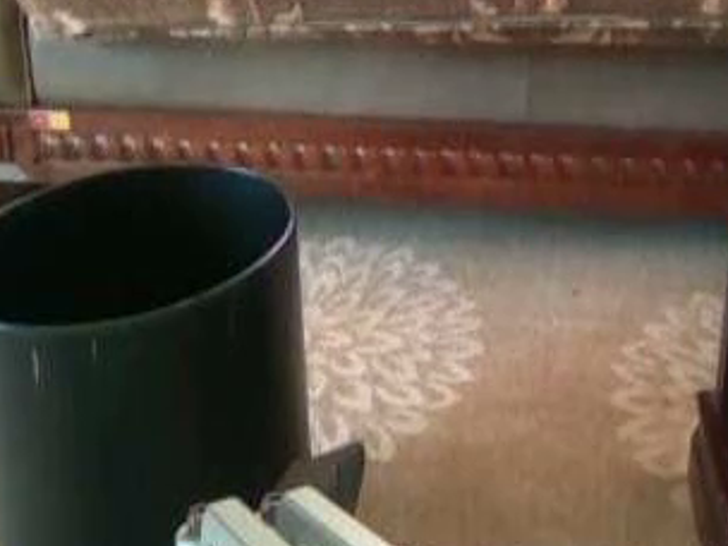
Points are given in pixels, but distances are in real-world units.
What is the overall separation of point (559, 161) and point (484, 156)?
0.319 feet

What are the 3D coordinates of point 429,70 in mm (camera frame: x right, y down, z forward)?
(87, -195, 993)

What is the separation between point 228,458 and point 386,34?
51.3 centimetres

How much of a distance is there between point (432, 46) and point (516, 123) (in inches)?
5.26

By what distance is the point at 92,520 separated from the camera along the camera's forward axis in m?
0.516

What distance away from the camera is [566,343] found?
3.038 feet

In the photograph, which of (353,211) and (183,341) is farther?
(353,211)

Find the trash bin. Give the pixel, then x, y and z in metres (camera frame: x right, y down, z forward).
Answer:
(125, 415), at (-0.136, 0.062, 0.492)

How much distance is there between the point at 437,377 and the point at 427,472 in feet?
0.437

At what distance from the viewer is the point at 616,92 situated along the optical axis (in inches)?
37.57

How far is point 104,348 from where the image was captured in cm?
47.7

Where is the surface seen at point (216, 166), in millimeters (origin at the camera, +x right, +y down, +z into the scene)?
(-115, -66, 658)

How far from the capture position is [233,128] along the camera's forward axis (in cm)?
107.6

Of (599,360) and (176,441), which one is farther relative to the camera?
(599,360)

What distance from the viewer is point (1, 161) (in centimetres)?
114.8

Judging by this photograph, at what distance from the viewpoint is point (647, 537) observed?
679 mm

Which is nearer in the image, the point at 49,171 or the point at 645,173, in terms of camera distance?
the point at 645,173

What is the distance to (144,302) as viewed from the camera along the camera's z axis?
0.687 meters
